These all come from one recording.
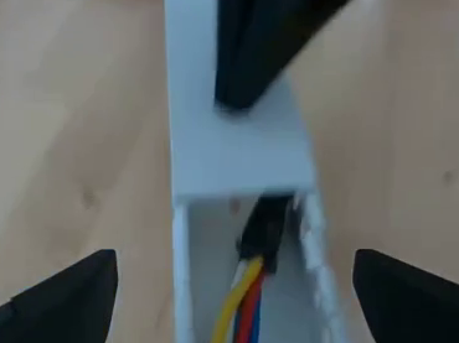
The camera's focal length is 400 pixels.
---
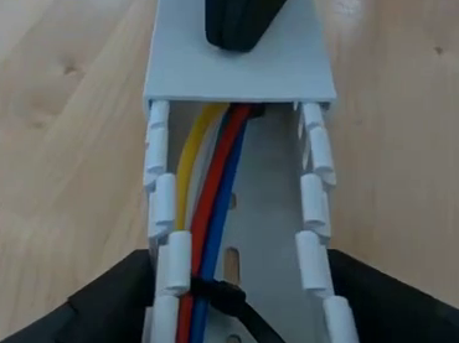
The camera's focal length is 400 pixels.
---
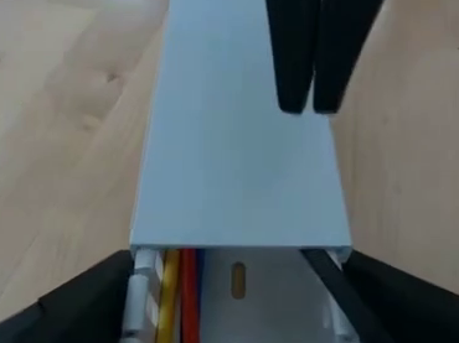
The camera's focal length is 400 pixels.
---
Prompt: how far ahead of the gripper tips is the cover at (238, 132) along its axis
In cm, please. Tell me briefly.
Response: Roughly 1.0 centimeters.

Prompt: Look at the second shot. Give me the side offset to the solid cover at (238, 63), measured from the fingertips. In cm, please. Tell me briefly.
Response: About 0.1 centimeters left.

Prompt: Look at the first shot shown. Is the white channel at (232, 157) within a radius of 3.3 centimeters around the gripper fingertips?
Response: no

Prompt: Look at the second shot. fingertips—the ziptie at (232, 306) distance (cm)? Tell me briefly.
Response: Something like 1.2 centimeters.

